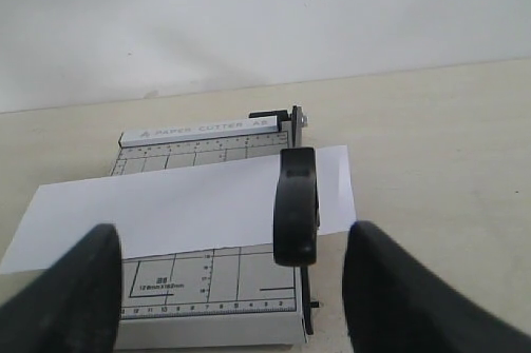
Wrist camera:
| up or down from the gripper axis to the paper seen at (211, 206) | down |
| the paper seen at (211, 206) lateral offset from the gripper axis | left 1.6 cm |
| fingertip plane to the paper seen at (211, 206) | 28.3 cm |
